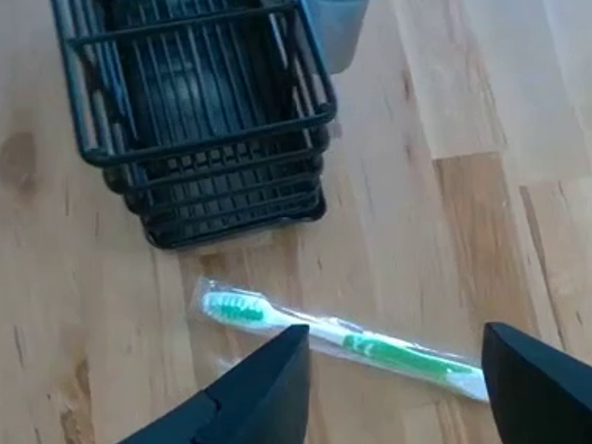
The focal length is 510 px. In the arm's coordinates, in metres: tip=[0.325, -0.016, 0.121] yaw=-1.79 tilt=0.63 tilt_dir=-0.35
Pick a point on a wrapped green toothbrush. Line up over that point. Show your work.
Wrapped green toothbrush: pixel (344, 343)
Spot straight below the gripper: (353, 369)
Gap right in the image ≈ -0.005 m
Gap up in the image ≈ 0.012 m
Image right, in the arm's axes = (cos(yaw), sin(yaw)) = (cos(-1.79), sin(-1.79)) = (-0.217, -0.976)
Image up, in the arm's axes = (-sin(yaw), cos(yaw)) = (0.976, -0.217)
Move = gap right · image right + gap up · image up = -0.005 · (-0.217, -0.976) + 0.012 · (0.976, -0.217) = (0.013, 0.002) m
Target = tip + move = (0.325, -0.016) + (0.013, 0.002) = (0.338, -0.014) m
Length of the move = √(0.013² + 0.002²) = 0.013 m
Lined up before moving (within 0.02 m)? 0.013 < 0.02, so yes
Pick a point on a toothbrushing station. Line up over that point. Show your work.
Toothbrushing station: pixel (191, 107)
Spot straight below the gripper: (353, 369)
Gap right in the image ≈ -0.081 m
Gap up in the image ≈ 0.123 m
Image right, in the arm's axes = (cos(yaw), sin(yaw)) = (cos(-1.79), sin(-1.79)) = (-0.217, -0.976)
Image up, in the arm's axes = (-sin(yaw), cos(yaw)) = (0.976, -0.217)
Move = gap right · image right + gap up · image up = -0.081 · (-0.217, -0.976) + 0.123 · (0.976, -0.217) = (0.138, 0.052) m
Target = tip + move = (0.325, -0.016) + (0.138, 0.052) = (0.463, 0.036) m
Length of the move = √(0.138² + 0.052²) = 0.147 m
Lined up before moving (within 0.02 m)? 0.147 ≥ 0.02, so no
